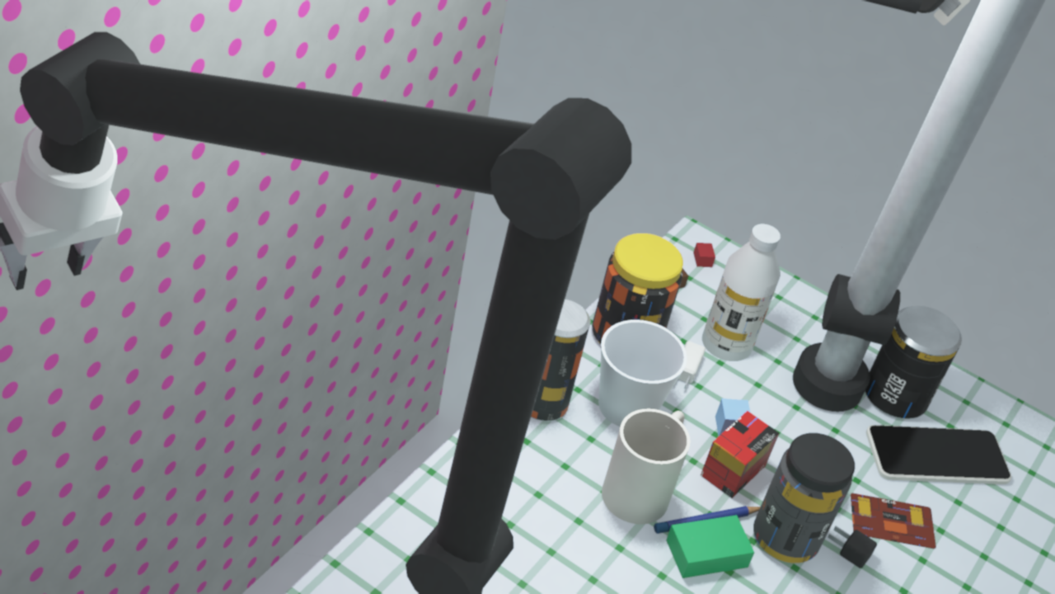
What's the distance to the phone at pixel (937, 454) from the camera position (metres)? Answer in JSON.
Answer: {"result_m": 1.52}
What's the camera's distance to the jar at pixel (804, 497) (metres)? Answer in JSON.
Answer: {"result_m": 1.32}
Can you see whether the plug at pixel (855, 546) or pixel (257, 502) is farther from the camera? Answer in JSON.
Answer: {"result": "pixel (257, 502)"}
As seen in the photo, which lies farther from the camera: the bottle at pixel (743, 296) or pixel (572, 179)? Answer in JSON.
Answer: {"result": "bottle at pixel (743, 296)"}
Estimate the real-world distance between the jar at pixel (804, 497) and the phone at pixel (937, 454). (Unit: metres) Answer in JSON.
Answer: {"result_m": 0.27}
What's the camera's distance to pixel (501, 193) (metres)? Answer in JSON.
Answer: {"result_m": 0.82}
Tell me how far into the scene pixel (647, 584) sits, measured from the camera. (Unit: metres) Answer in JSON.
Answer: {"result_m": 1.35}
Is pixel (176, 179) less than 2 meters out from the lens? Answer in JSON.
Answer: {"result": true}
